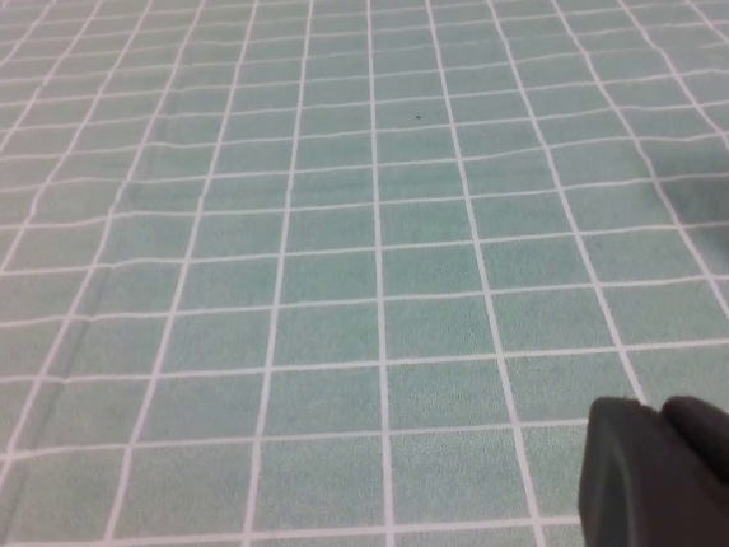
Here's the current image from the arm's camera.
the point at (x=654, y=375) vs the point at (x=708, y=29) nearer: the point at (x=654, y=375)
the point at (x=131, y=546) depth from viewpoint: 25 centimetres
spatial distance the point at (x=220, y=266) to the point at (x=62, y=160): 16 centimetres
the point at (x=260, y=339) distance to camera: 33 centimetres
est. distance the point at (x=216, y=309) to the point at (x=260, y=339): 3 centimetres
